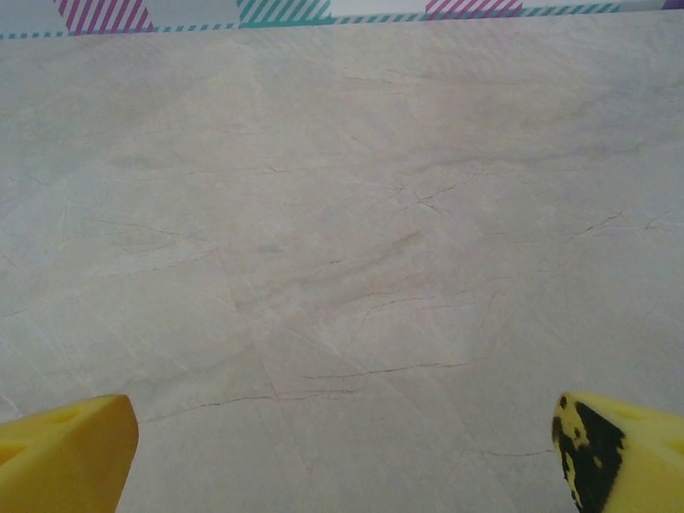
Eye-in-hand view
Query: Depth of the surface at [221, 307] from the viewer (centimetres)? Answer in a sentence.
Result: I'd estimate 18.9 cm.
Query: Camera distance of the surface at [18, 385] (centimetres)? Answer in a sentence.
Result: I'd estimate 17.1 cm.
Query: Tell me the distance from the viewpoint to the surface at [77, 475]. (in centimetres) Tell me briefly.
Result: Close to 7.5 cm.
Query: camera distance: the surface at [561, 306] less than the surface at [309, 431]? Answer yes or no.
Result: No
